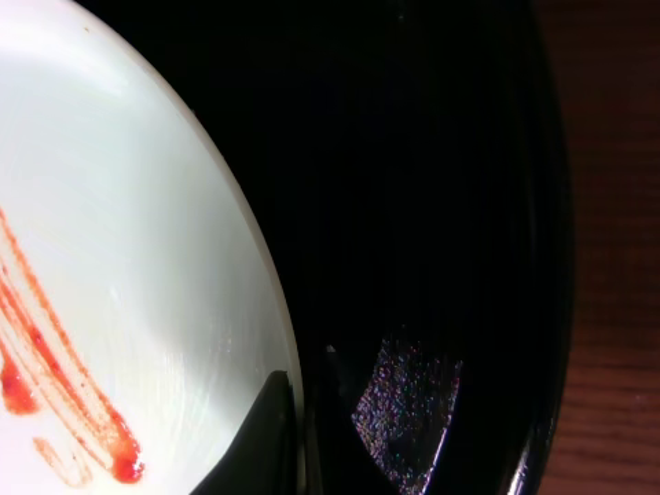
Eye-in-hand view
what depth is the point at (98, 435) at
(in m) About 0.122 meters from the camera.
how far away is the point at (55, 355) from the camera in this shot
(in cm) Somewhere near 11.9 centimeters.
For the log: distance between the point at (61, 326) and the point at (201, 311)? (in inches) About 1.7 inches apart.
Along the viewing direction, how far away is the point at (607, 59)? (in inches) The depth is 4.3 inches.
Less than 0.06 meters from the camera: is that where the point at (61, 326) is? no
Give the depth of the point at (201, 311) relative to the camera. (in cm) Around 11.4 centimeters.
